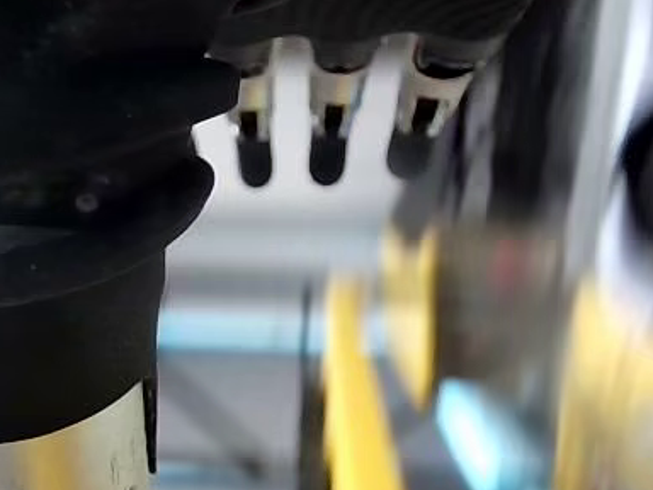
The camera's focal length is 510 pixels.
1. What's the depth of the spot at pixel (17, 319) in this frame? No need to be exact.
Approximately 6 centimeters
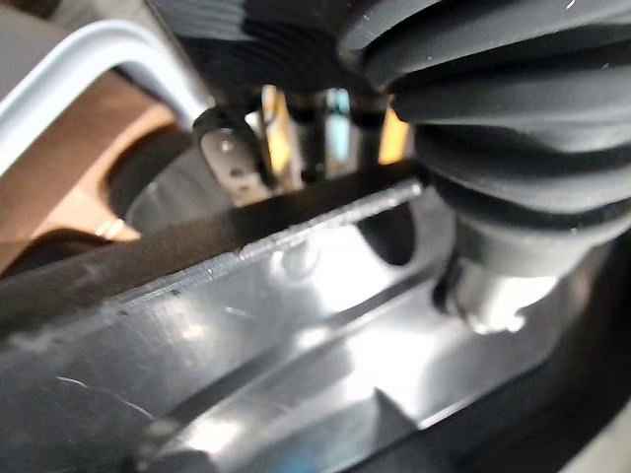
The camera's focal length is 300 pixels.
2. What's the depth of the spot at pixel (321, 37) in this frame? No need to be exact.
Approximately 7 centimeters
